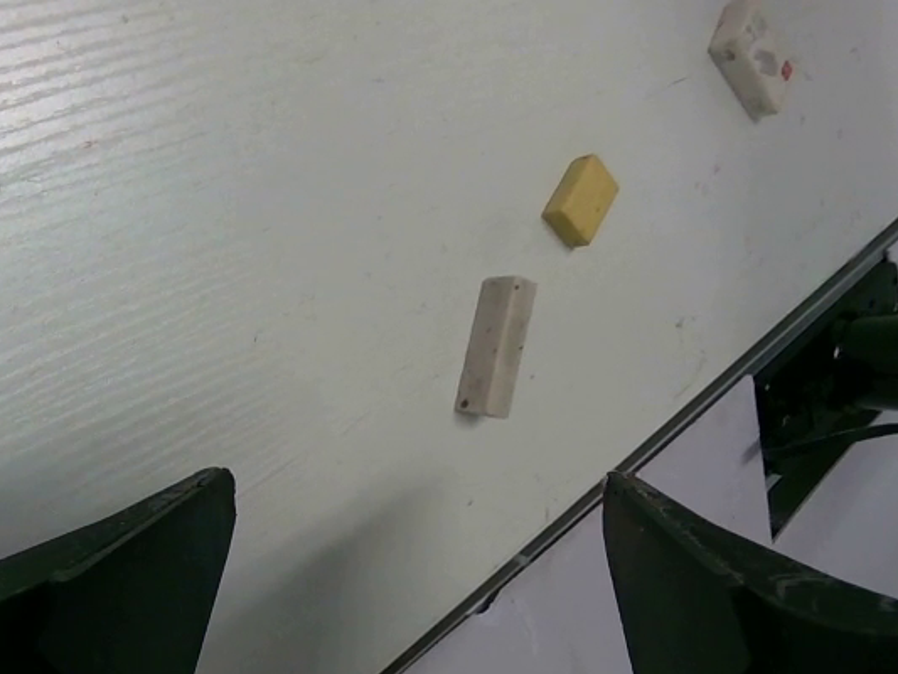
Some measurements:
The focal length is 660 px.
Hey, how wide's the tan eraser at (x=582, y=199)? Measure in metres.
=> 0.024 m
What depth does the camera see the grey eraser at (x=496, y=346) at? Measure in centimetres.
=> 25.1 cm
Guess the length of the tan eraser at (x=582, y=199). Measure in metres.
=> 0.037 m
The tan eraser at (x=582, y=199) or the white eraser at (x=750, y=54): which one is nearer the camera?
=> The tan eraser
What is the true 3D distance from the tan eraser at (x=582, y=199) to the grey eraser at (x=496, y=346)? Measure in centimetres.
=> 7.9 cm
